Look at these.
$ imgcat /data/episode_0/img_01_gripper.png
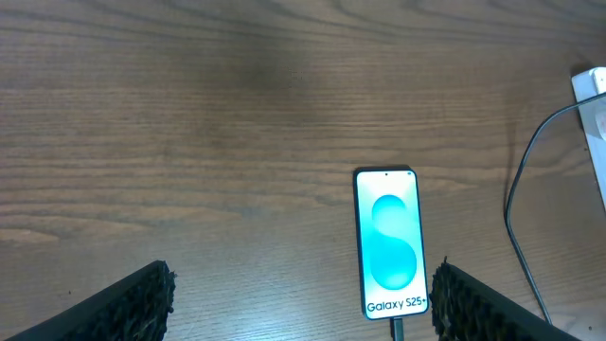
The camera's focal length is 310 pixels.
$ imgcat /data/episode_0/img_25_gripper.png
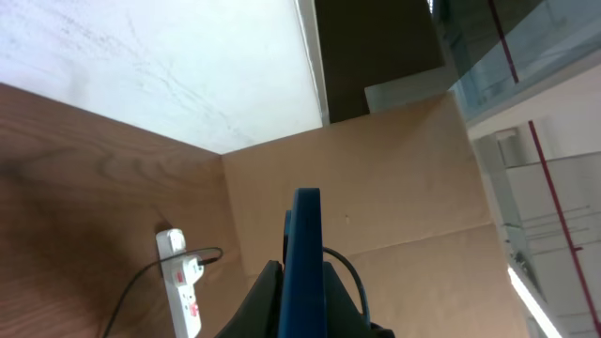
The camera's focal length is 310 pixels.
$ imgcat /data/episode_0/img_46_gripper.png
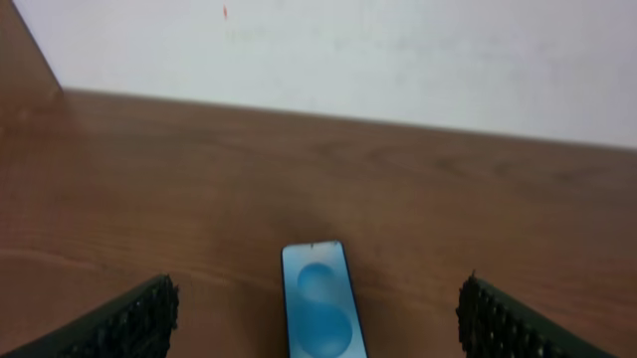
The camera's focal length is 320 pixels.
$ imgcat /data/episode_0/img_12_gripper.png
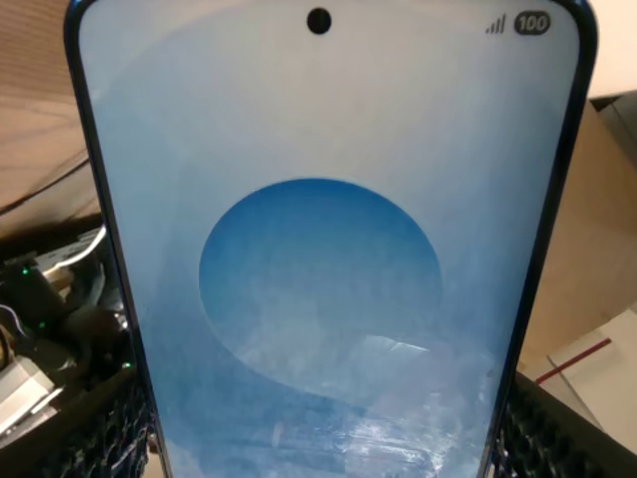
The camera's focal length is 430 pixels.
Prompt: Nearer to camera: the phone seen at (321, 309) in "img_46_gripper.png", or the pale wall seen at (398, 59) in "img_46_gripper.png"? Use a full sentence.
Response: Of the phone seen at (321, 309) in "img_46_gripper.png" and the pale wall seen at (398, 59) in "img_46_gripper.png", the lower depth value goes to the phone.

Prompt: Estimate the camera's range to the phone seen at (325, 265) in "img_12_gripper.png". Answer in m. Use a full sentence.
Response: The z-distance from the camera to the phone seen at (325, 265) in "img_12_gripper.png" is 0.076 metres.

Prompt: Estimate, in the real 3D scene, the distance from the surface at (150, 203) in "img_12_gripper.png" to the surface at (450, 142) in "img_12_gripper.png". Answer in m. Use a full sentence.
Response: The distance separating the surface at (150, 203) in "img_12_gripper.png" and the surface at (450, 142) in "img_12_gripper.png" is roughly 0.050 metres.

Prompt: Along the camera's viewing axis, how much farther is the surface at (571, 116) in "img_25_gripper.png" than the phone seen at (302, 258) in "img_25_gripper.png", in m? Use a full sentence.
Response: The difference in camera distance, the surface at (571, 116) in "img_25_gripper.png" minus the phone seen at (302, 258) in "img_25_gripper.png", is 2.576 metres.

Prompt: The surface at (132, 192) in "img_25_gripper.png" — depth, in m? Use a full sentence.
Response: The camera's distance to the surface at (132, 192) in "img_25_gripper.png" comes out to 0.536 metres.

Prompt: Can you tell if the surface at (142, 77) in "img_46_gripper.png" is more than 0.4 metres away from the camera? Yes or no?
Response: Yes.

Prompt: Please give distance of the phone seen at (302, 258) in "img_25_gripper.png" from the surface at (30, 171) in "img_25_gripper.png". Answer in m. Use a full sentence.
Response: Between the phone seen at (302, 258) in "img_25_gripper.png" and the surface at (30, 171) in "img_25_gripper.png", the distance is 0.432 metres.

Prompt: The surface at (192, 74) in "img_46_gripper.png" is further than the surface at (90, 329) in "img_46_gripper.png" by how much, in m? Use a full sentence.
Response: The surface at (192, 74) in "img_46_gripper.png" is more remote from the camera than the surface at (90, 329) in "img_46_gripper.png" by 0.513 metres.

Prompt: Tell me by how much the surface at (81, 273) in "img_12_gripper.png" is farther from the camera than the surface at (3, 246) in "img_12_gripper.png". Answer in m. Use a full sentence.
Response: The additional distance from the camera to the surface at (81, 273) in "img_12_gripper.png", beyond the surface at (3, 246) in "img_12_gripper.png", is 0.085 metres.

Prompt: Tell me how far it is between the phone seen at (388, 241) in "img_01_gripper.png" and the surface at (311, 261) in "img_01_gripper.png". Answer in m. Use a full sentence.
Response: In the real scene, the phone seen at (388, 241) in "img_01_gripper.png" and the surface at (311, 261) in "img_01_gripper.png" are separated by 0.086 metres, point to point.

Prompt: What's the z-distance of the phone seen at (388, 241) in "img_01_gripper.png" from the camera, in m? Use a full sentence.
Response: The camera depth at the phone seen at (388, 241) in "img_01_gripper.png" is 0.332 metres.

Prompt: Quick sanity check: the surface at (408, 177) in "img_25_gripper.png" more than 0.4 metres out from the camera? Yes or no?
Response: Yes.

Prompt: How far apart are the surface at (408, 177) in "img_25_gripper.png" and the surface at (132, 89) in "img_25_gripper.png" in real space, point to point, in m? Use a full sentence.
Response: The distance of the surface at (408, 177) in "img_25_gripper.png" from the surface at (132, 89) in "img_25_gripper.png" is about 0.753 metres.

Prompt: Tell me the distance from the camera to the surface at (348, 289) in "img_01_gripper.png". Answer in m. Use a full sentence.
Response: Seen from the camera, the surface at (348, 289) in "img_01_gripper.png" lies at a depth of 0.323 metres.

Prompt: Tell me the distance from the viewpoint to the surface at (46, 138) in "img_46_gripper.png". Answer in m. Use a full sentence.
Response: The depth of the surface at (46, 138) in "img_46_gripper.png" is 0.513 metres.

